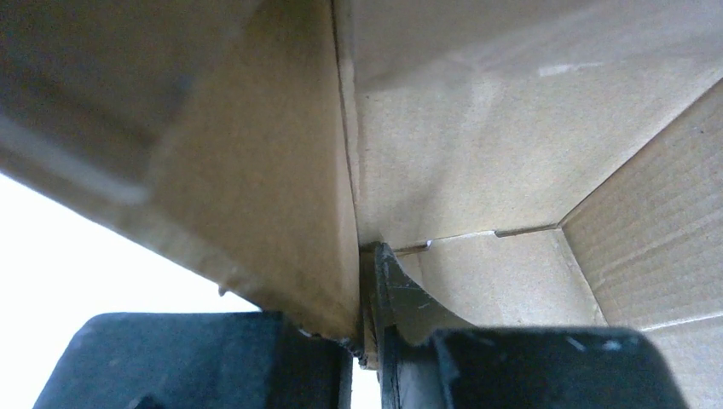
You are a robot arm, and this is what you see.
**So how far away from us is the spot at pixel (413, 82) in this picture?**
Approximately 12.4 cm.

**I need to know: is the spot at pixel (405, 315) nearer the camera than the spot at pixel (472, 333) is? Return a boolean.**
False

**Give the 3D distance separating the spot at pixel (413, 82) and the spot at pixel (401, 111).**
Approximately 1.2 cm.

**Which is closer to the camera if you compare the spot at pixel (294, 368) and the spot at pixel (401, 111)?**
The spot at pixel (294, 368).

**Answer this for the image: the spot at pixel (469, 342) closer to the camera than the spot at pixel (378, 102)? Return a boolean.**
True

